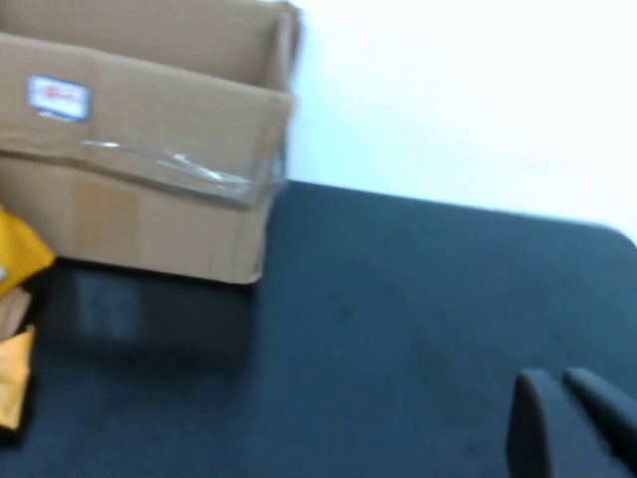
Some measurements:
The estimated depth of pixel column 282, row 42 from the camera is 50 cm.
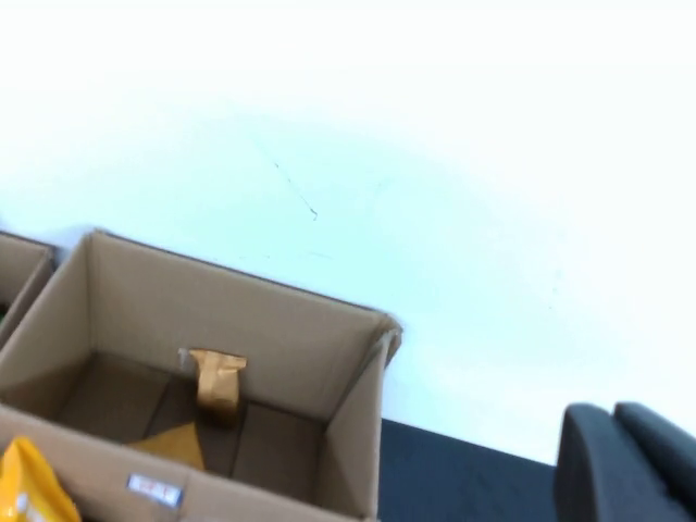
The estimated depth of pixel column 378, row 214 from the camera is 51 cm.
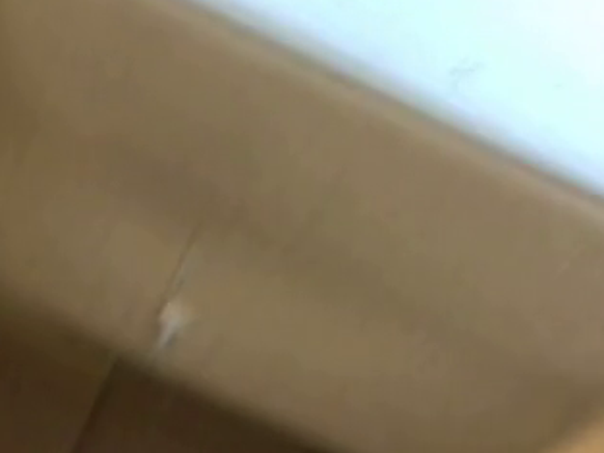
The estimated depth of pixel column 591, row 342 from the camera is 36 cm.
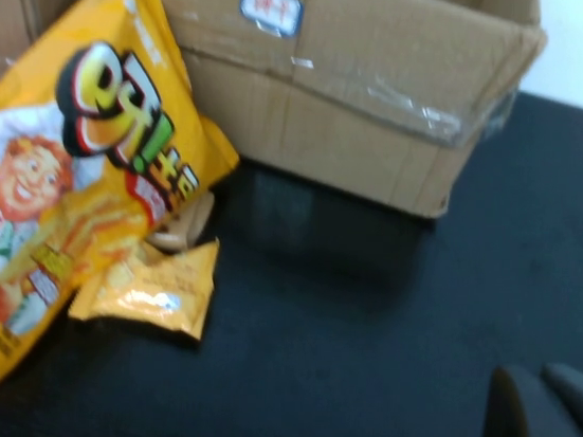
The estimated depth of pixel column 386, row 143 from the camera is 45 cm.
